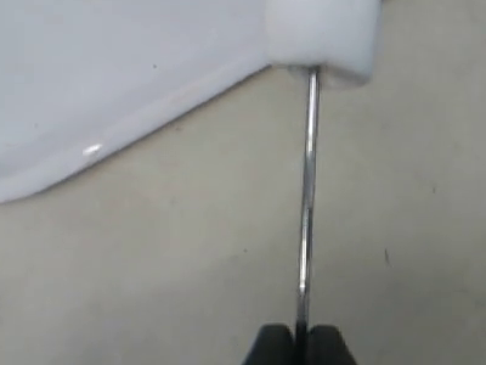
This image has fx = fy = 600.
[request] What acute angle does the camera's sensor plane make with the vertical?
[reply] 61°
